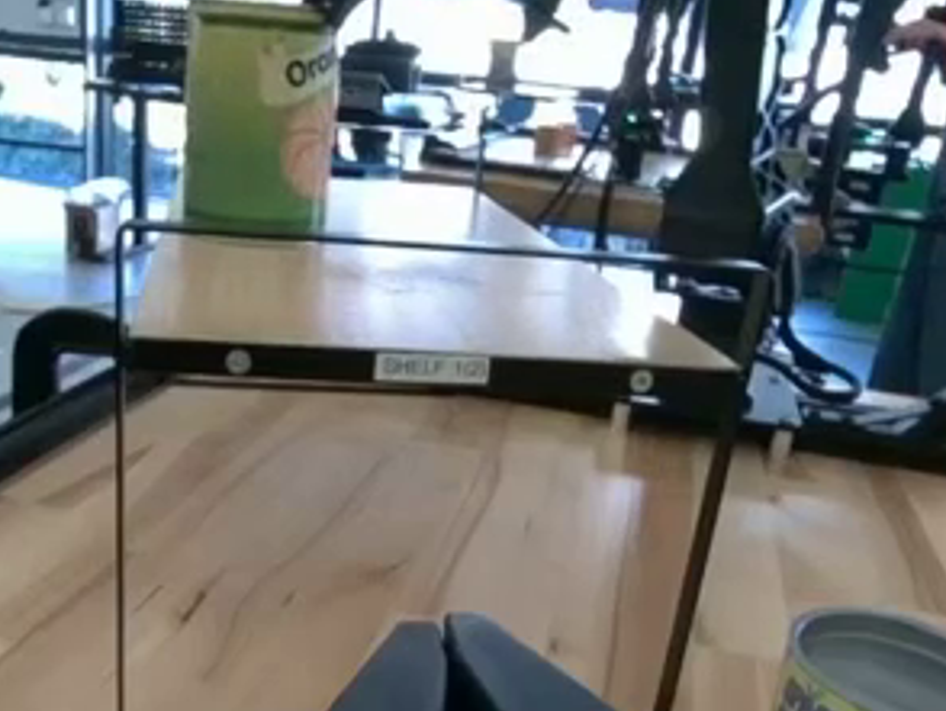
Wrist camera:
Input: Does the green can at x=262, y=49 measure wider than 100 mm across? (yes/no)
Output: No.
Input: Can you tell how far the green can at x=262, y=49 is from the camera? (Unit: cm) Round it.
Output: About 42 cm.
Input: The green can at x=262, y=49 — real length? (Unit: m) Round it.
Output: About 0.09 m.
